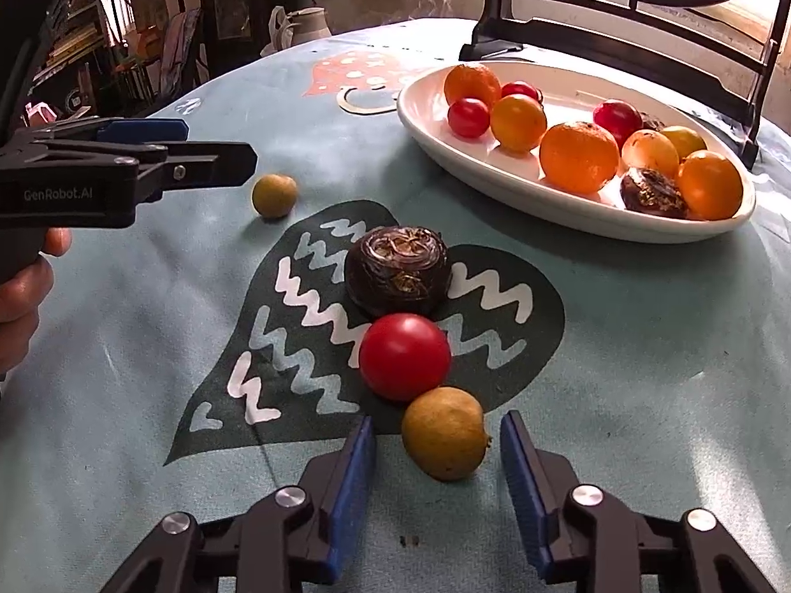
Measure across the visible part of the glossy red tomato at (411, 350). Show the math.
Actual span ≈ 3.1 cm
Edge pixels: (362, 378), (445, 332)
Span in pixels = √((445 - 362)² + (378 - 332)²) = 95 px
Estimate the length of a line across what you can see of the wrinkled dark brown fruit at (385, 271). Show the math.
Actual span ≈ 4.2 cm
Edge pixels: (344, 273), (450, 270)
Span in pixels = √((450 - 344)² + (273 - 270)²) = 106 px
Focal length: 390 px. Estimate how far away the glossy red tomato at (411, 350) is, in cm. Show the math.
Depth = focal length × actual span / span in pixels = 390 × 3.1 / 95 = 12.7 cm
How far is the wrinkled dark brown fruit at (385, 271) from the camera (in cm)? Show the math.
Depth = focal length × actual span / span in pixels = 390 × 4.2 / 106 = 15.5 cm
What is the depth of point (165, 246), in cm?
19.0
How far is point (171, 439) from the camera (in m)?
0.12
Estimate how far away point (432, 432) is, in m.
0.11
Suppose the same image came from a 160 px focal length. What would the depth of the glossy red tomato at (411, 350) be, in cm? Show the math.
Depth = focal length × actual span / span in pixels = 160 × 3.1 / 95 = 5.2 cm
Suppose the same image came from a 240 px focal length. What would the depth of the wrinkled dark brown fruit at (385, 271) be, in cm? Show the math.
Depth = focal length × actual span / span in pixels = 240 × 4.2 / 106 = 9.5 cm
